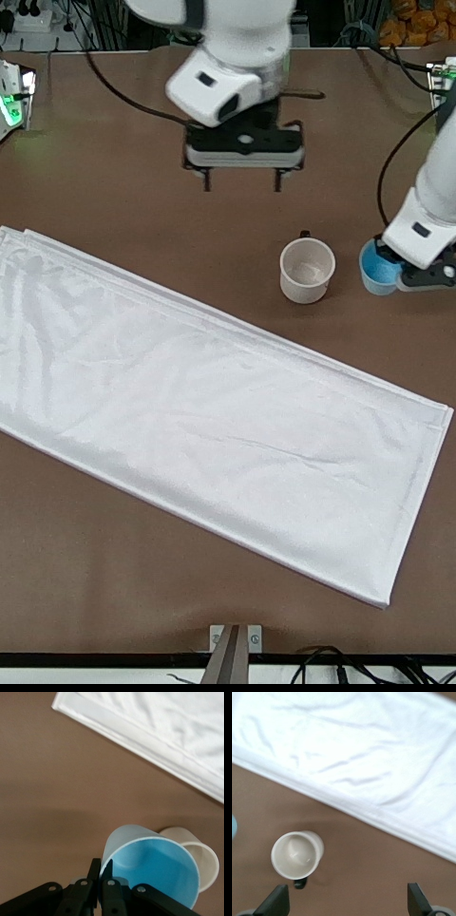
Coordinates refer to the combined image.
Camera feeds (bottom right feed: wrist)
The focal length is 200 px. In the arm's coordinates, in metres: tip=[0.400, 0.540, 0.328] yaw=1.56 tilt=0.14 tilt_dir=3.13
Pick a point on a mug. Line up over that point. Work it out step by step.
Mug: pixel (296, 855)
Spot straight below the gripper: (356, 840)
Error right in the image ≈ -0.140 m
Error up in the image ≈ -0.031 m
Image right, in the arm's axes = (cos(yaw), sin(yaw)) = (cos(1.56), sin(1.56)) = (0.011, 1.000)
Image up, in the arm's axes = (-sin(yaw), cos(yaw)) = (-1.000, 0.011)
Move = error right · image right + error up · image up = -0.140 · (0.011, 1.000) + (-0.031) · (-1.000, 0.011) = (0.029, -0.140) m
Target = tip + move = (0.400, 0.540) + (0.029, -0.140) = (0.429, 0.400) m
Distance to move = √(0.029² + (-0.140)²) = 0.143 m
Lined up before the move (within 0.02 m)? 0.143 ≥ 0.02, so no
